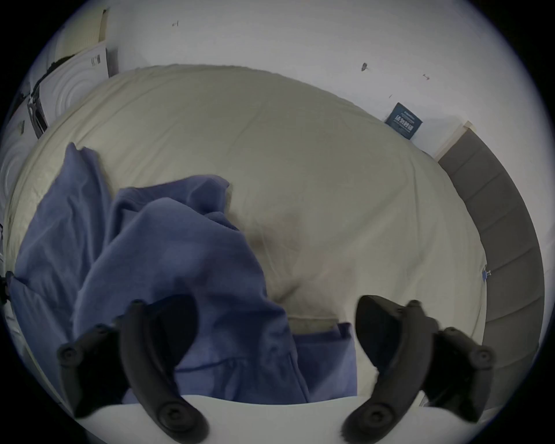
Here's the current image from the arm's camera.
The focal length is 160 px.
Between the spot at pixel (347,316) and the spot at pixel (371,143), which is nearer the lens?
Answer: The spot at pixel (347,316), it seems.
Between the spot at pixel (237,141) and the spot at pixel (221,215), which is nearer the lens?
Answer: The spot at pixel (221,215), it seems.
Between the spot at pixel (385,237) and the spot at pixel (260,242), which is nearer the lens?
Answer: The spot at pixel (260,242), it seems.
